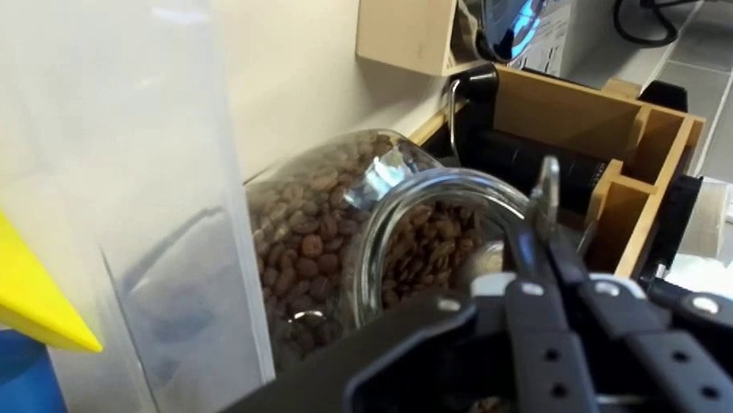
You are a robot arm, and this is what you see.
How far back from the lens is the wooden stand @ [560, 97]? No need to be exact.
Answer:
~21 inches
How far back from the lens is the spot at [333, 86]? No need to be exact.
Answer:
~14 inches
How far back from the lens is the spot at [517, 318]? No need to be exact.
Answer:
~4 inches
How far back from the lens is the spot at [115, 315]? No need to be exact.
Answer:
~8 inches
